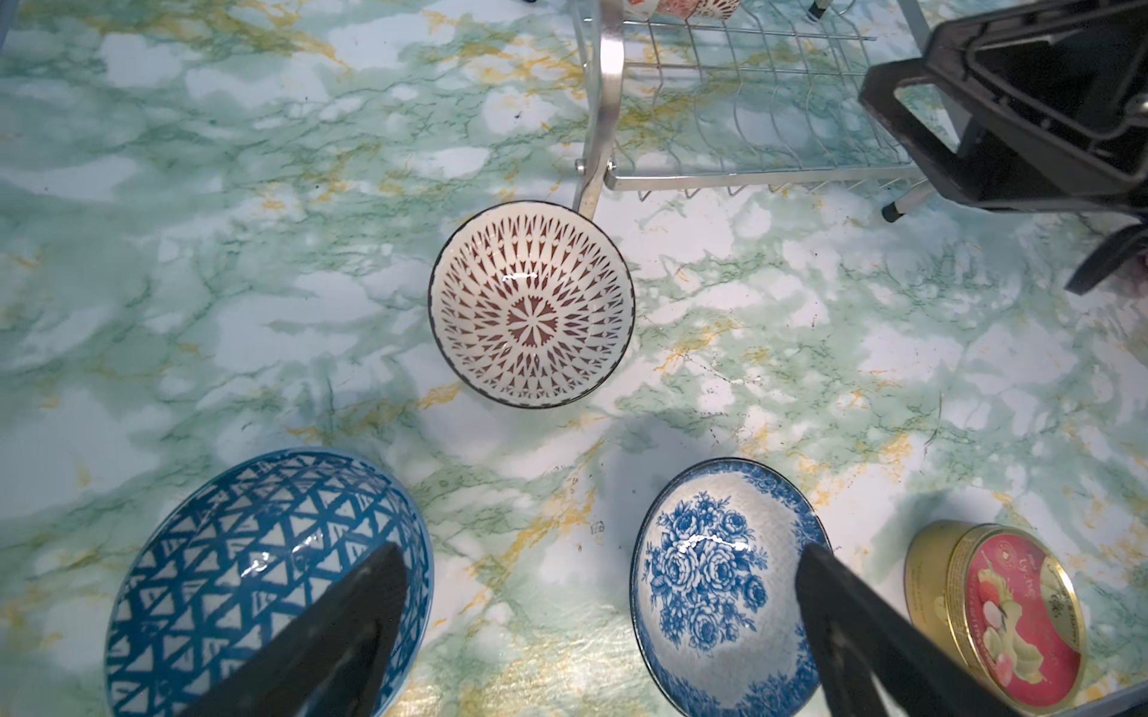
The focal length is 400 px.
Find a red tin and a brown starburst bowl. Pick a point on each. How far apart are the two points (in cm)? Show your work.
Red tin: pixel (1006, 620), depth ≈ 25.6 cm
Brown starburst bowl: pixel (531, 303), depth ≈ 27.1 cm
Offset in the image plane ≈ 36.0 cm
Depth offset = 27.1 − 25.6 = 1.5 cm
Straight-line distance = √(offset in the image plane² + depth offset²) = √(36.0² + 1.5²) = 36.0 cm
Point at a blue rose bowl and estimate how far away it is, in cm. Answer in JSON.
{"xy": [715, 577], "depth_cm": 25.4}
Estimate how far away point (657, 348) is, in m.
0.298
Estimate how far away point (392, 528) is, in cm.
21.7
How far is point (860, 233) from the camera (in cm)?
37.1
